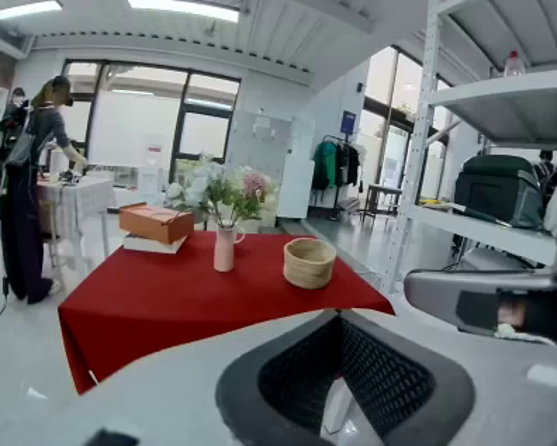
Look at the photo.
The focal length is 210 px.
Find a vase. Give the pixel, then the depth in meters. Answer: (225, 248), 0.6 m
